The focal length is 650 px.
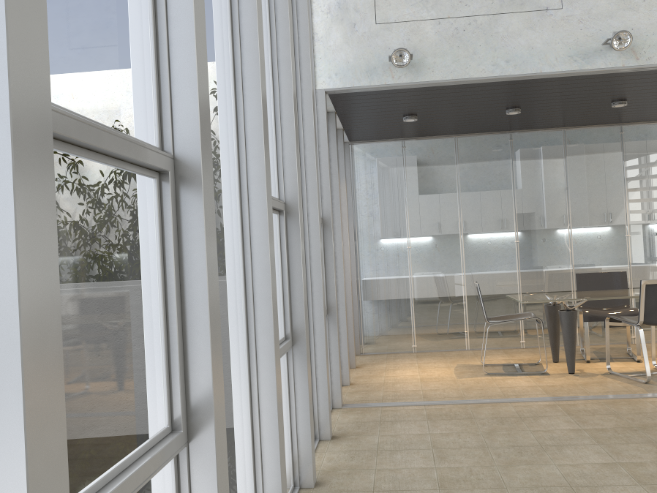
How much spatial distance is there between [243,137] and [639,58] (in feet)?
12.9

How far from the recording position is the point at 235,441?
248 cm

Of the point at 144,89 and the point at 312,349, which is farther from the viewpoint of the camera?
the point at 312,349

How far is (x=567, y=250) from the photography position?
796 cm

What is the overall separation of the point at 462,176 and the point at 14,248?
7529 mm

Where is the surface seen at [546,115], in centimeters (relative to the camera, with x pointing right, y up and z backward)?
(239, 144, -707)

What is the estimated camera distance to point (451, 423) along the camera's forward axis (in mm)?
4785

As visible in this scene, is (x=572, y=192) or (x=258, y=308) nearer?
(x=258, y=308)

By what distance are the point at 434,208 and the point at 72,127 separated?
23.2ft

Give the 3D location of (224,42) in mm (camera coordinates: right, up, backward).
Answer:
(-422, 830, -2648)

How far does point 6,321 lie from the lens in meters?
0.93

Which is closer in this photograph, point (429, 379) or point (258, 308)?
point (258, 308)

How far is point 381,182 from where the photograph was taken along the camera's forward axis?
8.18 m

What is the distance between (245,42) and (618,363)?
18.2 feet

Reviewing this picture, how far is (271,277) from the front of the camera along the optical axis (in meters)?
2.77

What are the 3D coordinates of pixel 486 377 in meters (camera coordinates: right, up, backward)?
(1.56, -1.29, -6.40)

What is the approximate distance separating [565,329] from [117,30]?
18.5ft

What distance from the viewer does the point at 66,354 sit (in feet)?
4.19

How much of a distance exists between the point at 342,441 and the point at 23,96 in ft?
12.8

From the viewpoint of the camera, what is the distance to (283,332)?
360 centimetres

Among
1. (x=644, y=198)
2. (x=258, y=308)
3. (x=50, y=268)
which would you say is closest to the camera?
(x=50, y=268)

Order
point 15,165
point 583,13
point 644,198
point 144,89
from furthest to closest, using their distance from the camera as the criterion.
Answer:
point 644,198, point 583,13, point 144,89, point 15,165

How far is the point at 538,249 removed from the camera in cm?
797
